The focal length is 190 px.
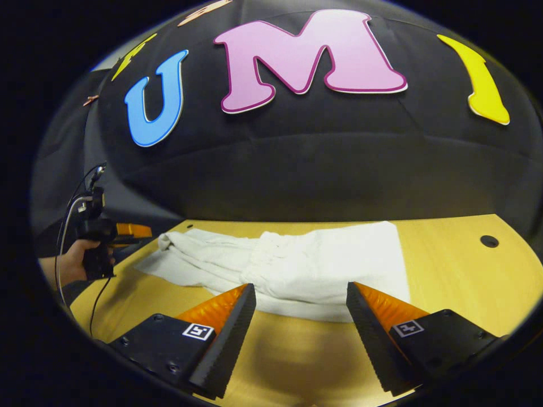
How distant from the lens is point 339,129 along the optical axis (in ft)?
0.954

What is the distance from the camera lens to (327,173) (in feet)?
1.141

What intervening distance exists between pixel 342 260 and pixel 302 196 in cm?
20.8

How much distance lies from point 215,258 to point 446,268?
1.469 feet

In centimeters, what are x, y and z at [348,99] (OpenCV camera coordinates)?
(12.9, -21.6, 25.3)

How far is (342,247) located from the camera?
24.9 cm

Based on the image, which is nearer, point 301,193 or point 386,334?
point 386,334

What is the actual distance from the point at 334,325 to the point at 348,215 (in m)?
0.286

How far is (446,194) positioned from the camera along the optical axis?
0.869ft

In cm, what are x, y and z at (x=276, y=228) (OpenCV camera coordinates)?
(1.2, 7.6, 49.2)

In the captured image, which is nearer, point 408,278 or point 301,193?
point 408,278

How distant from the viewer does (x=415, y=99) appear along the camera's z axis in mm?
201

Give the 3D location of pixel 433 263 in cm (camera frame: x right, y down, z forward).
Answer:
(27.5, 11.9, 20.2)

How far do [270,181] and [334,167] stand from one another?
0.476ft

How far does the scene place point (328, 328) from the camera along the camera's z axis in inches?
6.84

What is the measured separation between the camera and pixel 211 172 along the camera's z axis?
448mm

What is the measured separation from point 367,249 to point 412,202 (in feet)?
0.670

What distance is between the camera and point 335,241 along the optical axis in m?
0.265

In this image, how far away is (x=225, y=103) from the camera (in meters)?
0.321

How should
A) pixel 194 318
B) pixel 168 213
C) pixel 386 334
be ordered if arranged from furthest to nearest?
pixel 168 213, pixel 194 318, pixel 386 334

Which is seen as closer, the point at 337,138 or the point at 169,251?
the point at 337,138

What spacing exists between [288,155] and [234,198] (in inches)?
8.36

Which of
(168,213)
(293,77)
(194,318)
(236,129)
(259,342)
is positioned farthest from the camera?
(168,213)
